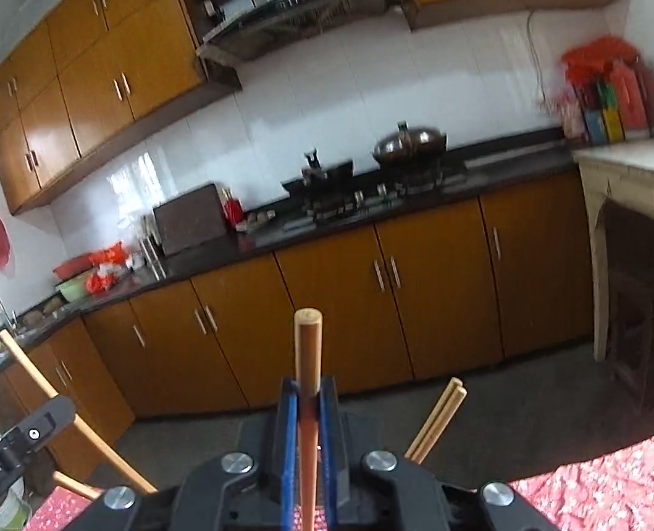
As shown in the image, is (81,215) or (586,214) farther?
(81,215)

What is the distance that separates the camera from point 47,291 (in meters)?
1.973

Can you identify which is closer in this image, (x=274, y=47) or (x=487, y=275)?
(x=487, y=275)

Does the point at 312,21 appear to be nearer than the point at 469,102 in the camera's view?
Yes

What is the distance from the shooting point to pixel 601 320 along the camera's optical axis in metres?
1.139

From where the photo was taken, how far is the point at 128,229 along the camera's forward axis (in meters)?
1.971

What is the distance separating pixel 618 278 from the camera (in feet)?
3.035

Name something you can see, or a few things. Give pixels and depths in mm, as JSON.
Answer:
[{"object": "basket", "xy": [436, 415], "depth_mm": 204}]

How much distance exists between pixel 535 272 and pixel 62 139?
2.249m

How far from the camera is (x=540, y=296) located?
4.128ft

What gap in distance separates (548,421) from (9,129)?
300.7cm

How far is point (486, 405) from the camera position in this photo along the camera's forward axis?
122.3cm

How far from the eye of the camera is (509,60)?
1.474 m

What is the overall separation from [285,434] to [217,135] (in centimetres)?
195.4

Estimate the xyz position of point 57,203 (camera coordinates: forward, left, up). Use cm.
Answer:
(211.3, 183.6, 47.0)

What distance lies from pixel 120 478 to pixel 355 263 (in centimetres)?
138.3

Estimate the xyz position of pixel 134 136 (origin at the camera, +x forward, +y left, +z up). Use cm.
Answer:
(170.6, 97.7, 68.9)

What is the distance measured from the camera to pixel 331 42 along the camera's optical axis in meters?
1.591
